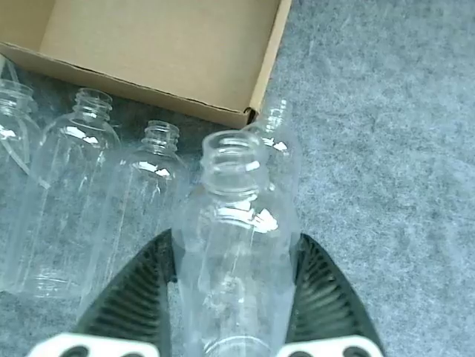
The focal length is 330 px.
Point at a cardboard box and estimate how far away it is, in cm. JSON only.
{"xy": [191, 57], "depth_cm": 21.4}
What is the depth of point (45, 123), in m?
0.206
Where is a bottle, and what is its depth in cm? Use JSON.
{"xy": [50, 251], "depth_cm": 19.6}
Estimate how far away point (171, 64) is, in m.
0.213
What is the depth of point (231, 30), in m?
0.218
